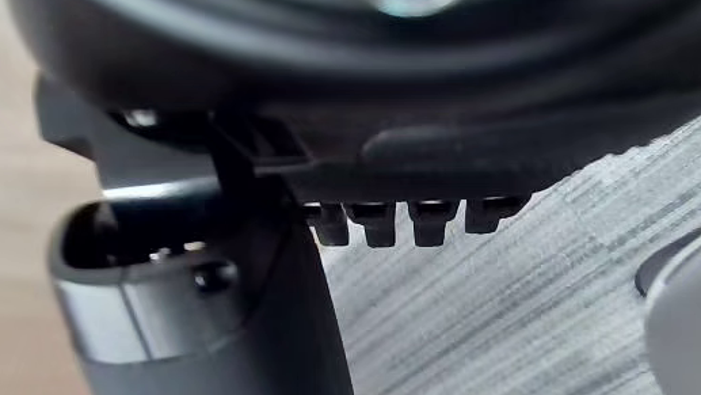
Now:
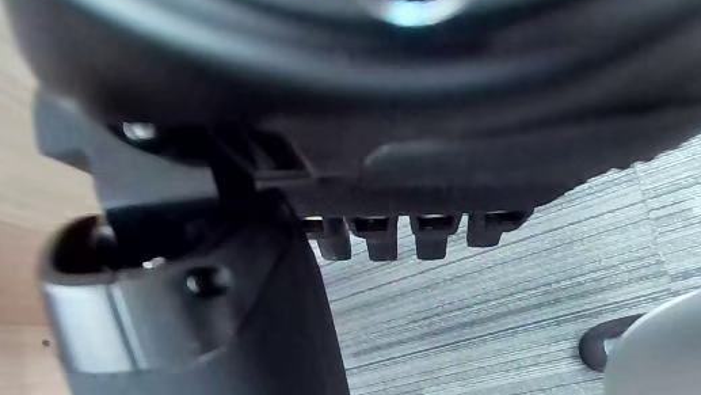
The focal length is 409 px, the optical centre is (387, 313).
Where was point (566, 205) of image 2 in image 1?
hidden
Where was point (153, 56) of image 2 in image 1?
on the gripper
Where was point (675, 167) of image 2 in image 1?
hidden
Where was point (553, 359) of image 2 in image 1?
[532, 359]
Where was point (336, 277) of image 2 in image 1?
hidden
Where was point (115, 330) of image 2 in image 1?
moved
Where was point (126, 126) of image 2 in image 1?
on the gripper
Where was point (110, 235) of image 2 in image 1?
on the gripper
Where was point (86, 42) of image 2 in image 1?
on the gripper
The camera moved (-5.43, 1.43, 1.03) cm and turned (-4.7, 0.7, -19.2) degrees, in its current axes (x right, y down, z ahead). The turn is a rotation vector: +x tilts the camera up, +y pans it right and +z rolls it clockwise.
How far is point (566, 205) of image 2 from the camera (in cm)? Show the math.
Same point in image 1: hidden, so can't triangulate
Depth by eye ≈ 52.2 cm
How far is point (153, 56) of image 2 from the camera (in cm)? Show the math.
Same point in image 1: it moves with the camera, so can't triangulate
Depth by eye ≈ 3.9 cm
